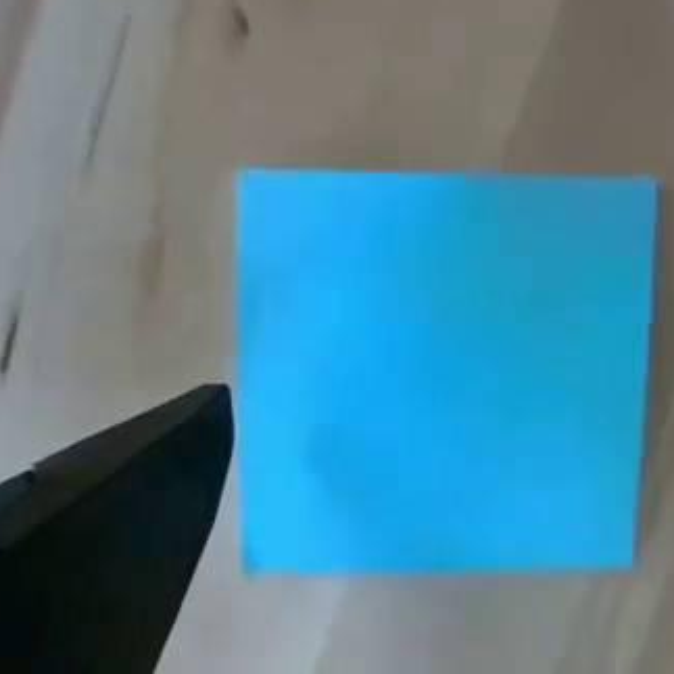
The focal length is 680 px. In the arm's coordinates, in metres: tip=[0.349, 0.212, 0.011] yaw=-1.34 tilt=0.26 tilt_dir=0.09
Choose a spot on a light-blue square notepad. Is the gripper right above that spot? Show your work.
Light-blue square notepad: at (443, 370)
Going straight down, the gripper lands at: (486, 396)
Gap right in the picture ≈ -0.008 m
Gap up in the picture ≈ 0.005 m
Picture right, in the arm's axes = (cos(yaw), sin(yaw)) = (cos(-1.34), sin(-1.34)) = (0.229, -0.973)
Picture up, in the arm's axes = (-sin(yaw), cos(yaw)) = (0.973, 0.229)
Move = gap right × picture right + gap up × picture up = -0.008 × (0.229, -0.973) + 0.005 × (0.973, 0.229) = (0.003, 0.009) m
New position = tip + move = (0.349, 0.212) + (0.003, 0.009) = (0.352, 0.221) m
Distance to move = √(0.003² + 0.009²) = 0.009 m
Lined up (within 0.02 m)? 0.009 < 0.02, so yes
